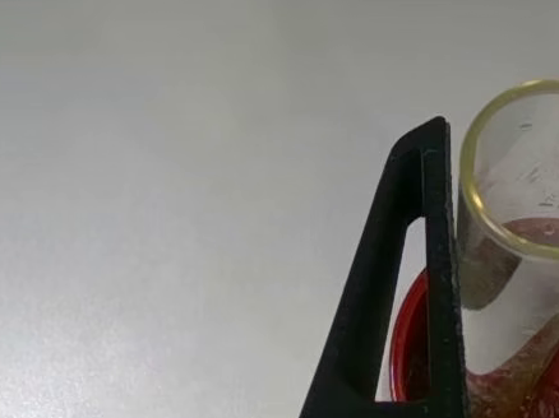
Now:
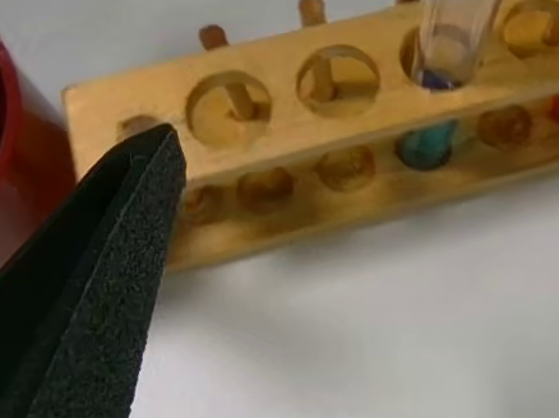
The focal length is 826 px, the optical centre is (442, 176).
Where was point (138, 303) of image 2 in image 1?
on the gripper
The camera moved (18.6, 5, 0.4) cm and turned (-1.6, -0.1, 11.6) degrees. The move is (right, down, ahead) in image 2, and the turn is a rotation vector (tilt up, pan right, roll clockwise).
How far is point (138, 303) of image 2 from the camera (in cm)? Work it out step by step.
Same point in image 1: it moves with the camera, so can't triangulate
Estimated depth ~ 10.2 cm
